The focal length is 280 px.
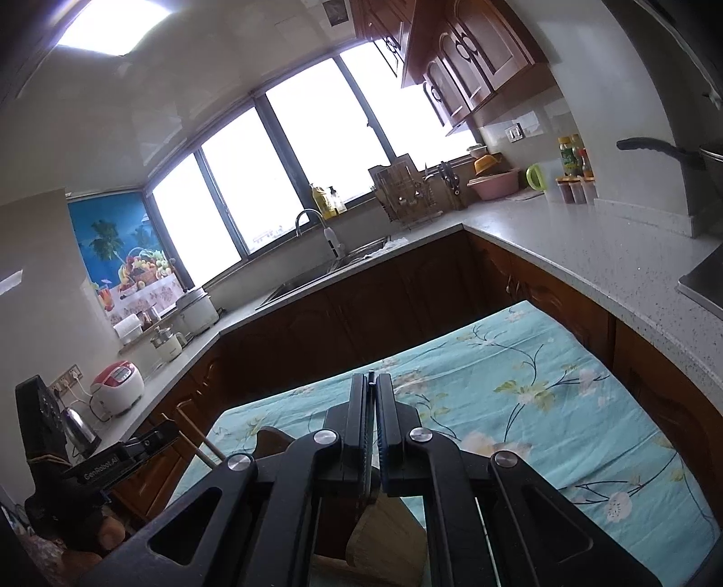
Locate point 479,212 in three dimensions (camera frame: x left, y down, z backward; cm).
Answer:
(-47.9, -41.0, -107.0)

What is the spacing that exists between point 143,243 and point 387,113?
198.6 cm

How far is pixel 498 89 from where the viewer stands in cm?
61.3

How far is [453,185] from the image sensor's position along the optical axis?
1.32m

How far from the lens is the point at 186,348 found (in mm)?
1385

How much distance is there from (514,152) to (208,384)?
6.407 feet

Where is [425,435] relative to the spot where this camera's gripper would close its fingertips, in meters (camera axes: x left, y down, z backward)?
(-0.016, 0.002, 0.053)

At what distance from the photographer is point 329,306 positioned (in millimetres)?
1223

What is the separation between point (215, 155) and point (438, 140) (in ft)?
5.11

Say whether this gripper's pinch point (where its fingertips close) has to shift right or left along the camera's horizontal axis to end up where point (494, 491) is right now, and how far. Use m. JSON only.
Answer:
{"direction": "right", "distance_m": 0.033}

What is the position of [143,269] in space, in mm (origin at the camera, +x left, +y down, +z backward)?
(1634, -288, -1523)

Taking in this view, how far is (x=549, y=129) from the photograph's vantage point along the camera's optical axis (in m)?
0.77

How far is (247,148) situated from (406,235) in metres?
1.30

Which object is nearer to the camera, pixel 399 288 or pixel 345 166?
pixel 399 288

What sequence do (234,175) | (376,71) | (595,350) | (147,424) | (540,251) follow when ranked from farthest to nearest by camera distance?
(234,175), (376,71), (147,424), (540,251), (595,350)

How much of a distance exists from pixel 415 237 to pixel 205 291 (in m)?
1.56

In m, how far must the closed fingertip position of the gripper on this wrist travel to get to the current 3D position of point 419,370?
0.31

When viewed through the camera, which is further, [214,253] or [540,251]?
[214,253]

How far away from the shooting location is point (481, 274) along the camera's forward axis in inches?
42.47

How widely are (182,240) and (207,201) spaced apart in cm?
40.2

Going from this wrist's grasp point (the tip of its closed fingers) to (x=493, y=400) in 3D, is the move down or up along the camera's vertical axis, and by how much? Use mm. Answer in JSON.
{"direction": "down", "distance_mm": 76}

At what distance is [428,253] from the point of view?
3.620 ft

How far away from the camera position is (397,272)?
1.14 metres

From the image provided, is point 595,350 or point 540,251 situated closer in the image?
point 595,350

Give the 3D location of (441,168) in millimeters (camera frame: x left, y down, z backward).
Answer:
(-403, -766, -1338)

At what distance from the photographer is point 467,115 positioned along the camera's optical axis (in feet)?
3.11

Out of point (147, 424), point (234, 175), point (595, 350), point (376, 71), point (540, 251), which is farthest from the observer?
point (234, 175)
